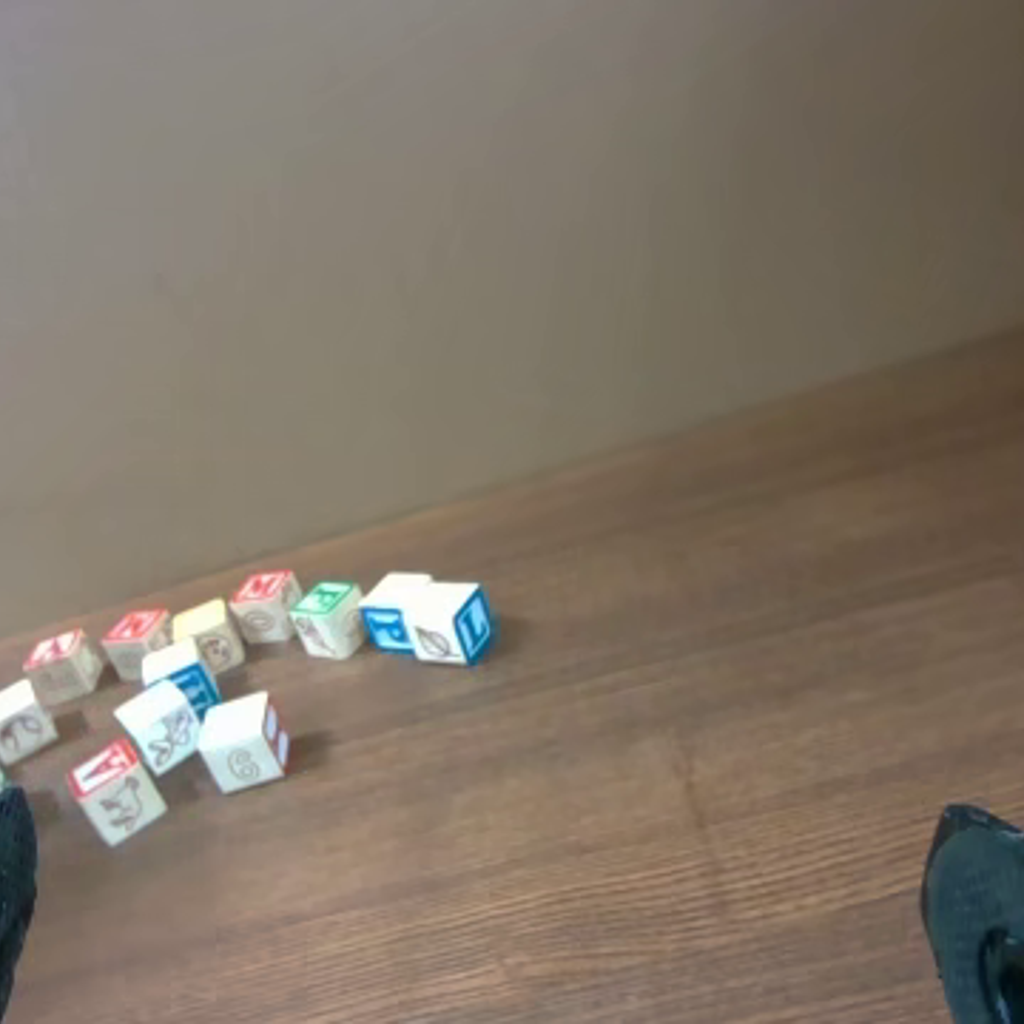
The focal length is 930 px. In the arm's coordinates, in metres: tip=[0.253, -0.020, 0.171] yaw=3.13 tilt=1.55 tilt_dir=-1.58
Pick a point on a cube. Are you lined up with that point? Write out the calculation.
Cube: pixel (246, 735)
Going straight down, the gripper lands: below the picture
Gap right in the picture ≈ -0.156 m
Gap up in the picture ≈ 0.253 m
Picture right, in the arm's axes = (cos(yaw), sin(yaw)) = (cos(3.13), sin(3.13)) = (-1.000, 0.012)
Picture up, in the arm's axes = (-sin(yaw), cos(yaw)) = (-0.012, -1.000)
Move = gap right * picture right + gap up * picture up = -0.156 * (-1.000, 0.012) + 0.253 * (-0.012, -1.000) = (0.153, -0.255) m
Target = tip + move = (0.253, -0.020) + (0.153, -0.255) = (0.406, -0.275) m
Length of the move = sqrt(0.153^2 + (-0.255)^2) = 0.297 m
Lined up (within 0.02 m)? 0.297 >= 0.02, so no
